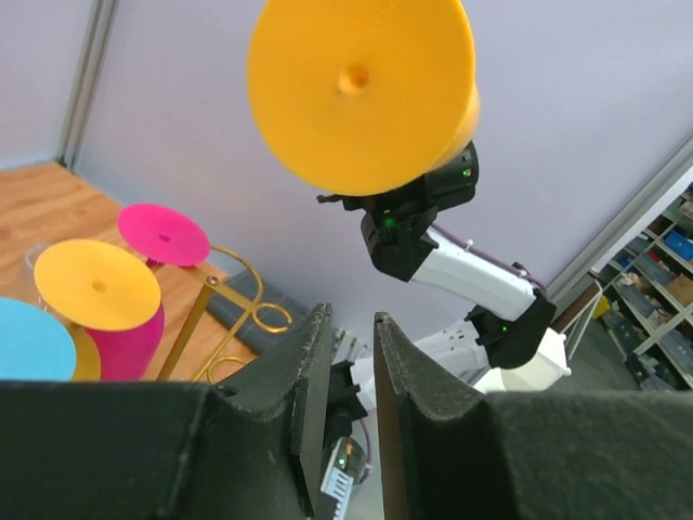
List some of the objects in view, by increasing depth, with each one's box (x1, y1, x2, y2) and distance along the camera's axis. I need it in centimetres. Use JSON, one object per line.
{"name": "gold metal rack", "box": [157, 245, 292, 384], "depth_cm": 34.2}
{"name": "metal storage shelf", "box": [605, 207, 693, 389], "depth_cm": 568.3}

